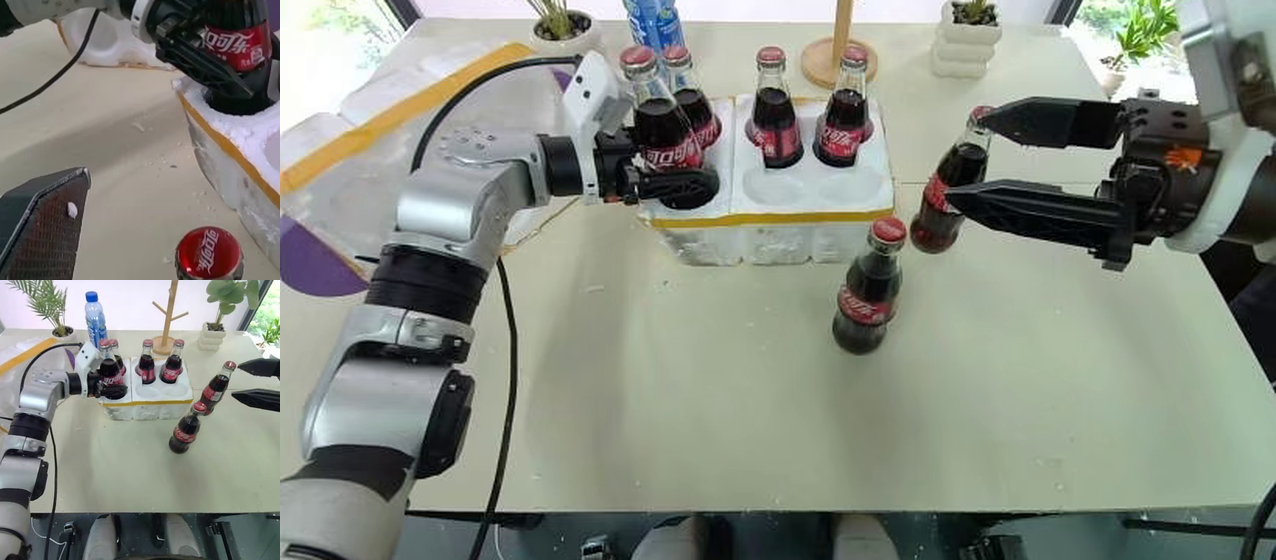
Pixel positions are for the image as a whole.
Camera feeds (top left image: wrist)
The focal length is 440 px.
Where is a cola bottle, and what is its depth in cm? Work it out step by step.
Location: (235, 8)
Edges: (205, 14), (266, 14)
Size in pixels = 266 - 205 = 61 px
True size ~ 4.5 cm
Depth = focal length * true size / size in pixels = 440 * 4.5 / 61 = 32.5 cm
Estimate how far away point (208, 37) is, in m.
0.329
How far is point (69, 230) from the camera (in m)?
0.087
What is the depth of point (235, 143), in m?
0.322
